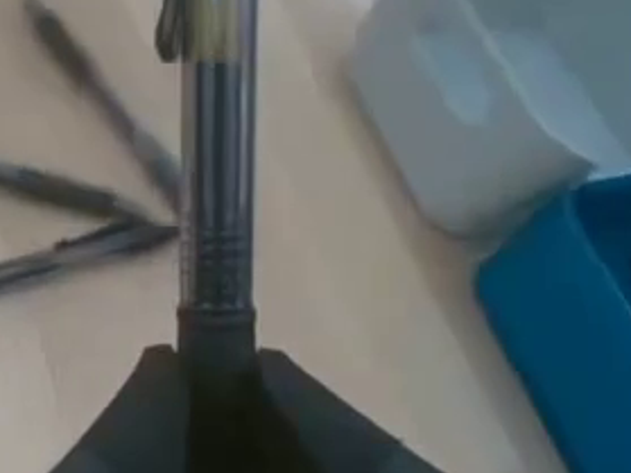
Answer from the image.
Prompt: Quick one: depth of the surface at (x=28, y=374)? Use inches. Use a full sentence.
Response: The scene depth at the surface at (x=28, y=374) is 9.5in.

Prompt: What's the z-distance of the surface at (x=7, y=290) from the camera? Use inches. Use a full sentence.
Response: Looking through the camera, the surface at (x=7, y=290) is about 10.0in away.

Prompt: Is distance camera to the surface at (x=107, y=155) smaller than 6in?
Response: nope

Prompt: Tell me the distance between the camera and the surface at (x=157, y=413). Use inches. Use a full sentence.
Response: Measured from the camera, the surface at (x=157, y=413) is 3.0in away.

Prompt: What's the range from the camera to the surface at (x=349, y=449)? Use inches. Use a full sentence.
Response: The surface at (x=349, y=449) is at a depth of 2.9in.

